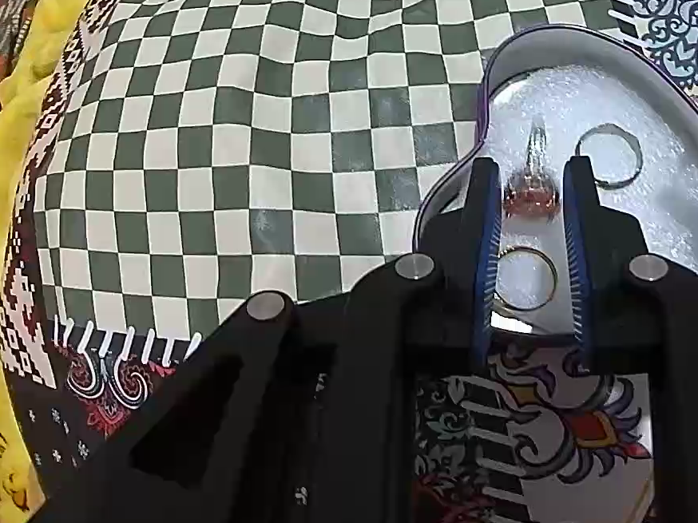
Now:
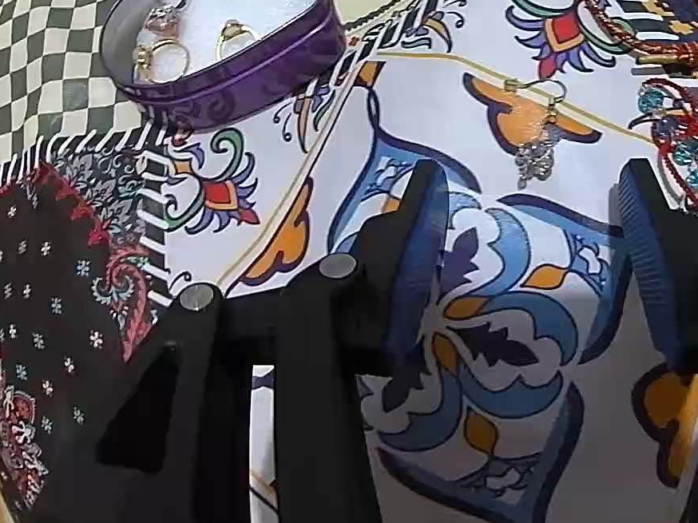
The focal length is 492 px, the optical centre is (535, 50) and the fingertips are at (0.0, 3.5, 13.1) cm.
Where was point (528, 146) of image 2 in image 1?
out of view
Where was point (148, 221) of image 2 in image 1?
[492, 469]
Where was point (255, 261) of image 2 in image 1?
[652, 500]
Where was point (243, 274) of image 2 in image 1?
[644, 518]
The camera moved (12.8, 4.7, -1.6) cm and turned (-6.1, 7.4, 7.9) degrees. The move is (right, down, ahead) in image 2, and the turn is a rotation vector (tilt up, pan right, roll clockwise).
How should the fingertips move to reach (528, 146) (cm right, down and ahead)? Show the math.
Match in image 1: out of view, so can't triangulate
Estimated depth ≈ 13.8 cm
Right of the camera = (x - centre x) · depth / focal length = (528 - 535) · 13.8 / 492 = -0.2 cm
Down from the camera = (y - centre y) · depth / focal length = (146 - 50) · 13.8 / 492 = 2.7 cm
Offset = (right, down, depth) - fingertips = (-0.2, 2.7, 13.8) - (0.0, 3.5, 13.1) = (-0.2, -0.8, 0.7) cm
Would closing now pinch that exact spot? maybe
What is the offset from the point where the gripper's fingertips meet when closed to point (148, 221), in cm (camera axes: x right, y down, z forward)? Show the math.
Match in image 1: (492, 469)
Lens distortion: too large to triangulate
Estimated depth ≈ 12.6 cm
Right of the camera ≈ -13.7 cm
Down from the camera ≈ 6.1 cm
Offset = (right, down, depth) - fingertips = (-13.7, 6.1, 12.6) - (0.0, 3.5, 13.1) = (-13.7, 2.6, -0.5) cm
Would closing now pinch that exact spot? no
